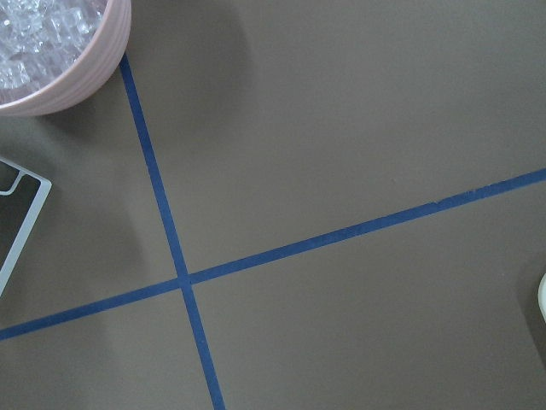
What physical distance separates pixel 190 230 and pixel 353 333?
16.8 cm

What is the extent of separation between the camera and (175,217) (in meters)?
0.358

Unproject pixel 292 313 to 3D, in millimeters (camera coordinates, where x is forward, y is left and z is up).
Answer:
(344, -16, -92)

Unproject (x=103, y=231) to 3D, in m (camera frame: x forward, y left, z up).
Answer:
(0.362, 0.155, -0.022)

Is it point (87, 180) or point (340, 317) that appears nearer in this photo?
point (340, 317)

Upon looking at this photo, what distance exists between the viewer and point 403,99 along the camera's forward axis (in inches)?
13.67

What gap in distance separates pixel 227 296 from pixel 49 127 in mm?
230

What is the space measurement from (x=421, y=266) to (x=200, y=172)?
209mm

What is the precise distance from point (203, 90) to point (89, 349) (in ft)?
0.838

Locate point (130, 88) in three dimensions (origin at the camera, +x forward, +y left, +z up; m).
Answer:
(0.368, 0.133, 0.110)

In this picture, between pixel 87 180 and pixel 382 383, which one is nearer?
pixel 382 383

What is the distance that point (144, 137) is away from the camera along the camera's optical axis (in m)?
0.364

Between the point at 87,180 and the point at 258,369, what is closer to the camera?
the point at 258,369

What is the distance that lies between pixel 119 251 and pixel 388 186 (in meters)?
0.247

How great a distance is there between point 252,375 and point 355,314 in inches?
4.05

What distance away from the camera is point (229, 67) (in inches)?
14.22

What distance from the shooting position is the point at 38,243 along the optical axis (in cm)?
36.6

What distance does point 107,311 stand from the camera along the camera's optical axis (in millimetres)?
357

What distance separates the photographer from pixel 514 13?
1.128 ft

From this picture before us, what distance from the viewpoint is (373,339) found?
33.7cm

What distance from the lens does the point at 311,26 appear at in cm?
35.7
